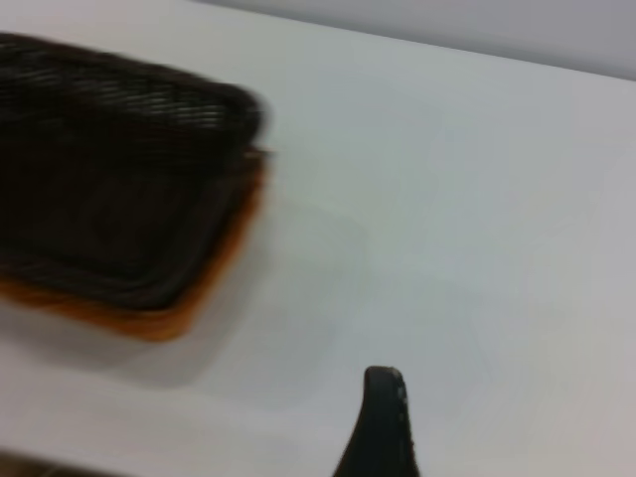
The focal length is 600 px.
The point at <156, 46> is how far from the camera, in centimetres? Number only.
69.3
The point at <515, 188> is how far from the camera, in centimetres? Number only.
60.5
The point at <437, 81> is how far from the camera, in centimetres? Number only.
68.5
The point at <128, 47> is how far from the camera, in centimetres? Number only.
69.0
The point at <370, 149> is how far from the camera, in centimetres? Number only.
62.5
